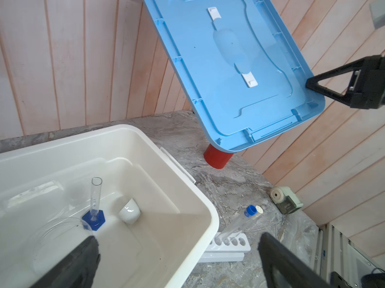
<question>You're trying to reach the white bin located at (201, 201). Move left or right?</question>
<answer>right</answer>
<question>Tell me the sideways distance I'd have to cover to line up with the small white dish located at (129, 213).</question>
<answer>left by 9.8 centimetres</answer>
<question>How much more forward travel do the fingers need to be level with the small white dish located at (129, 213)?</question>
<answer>19.1 centimetres</answer>
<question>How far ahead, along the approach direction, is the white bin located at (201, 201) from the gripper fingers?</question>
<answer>13.0 centimetres</answer>
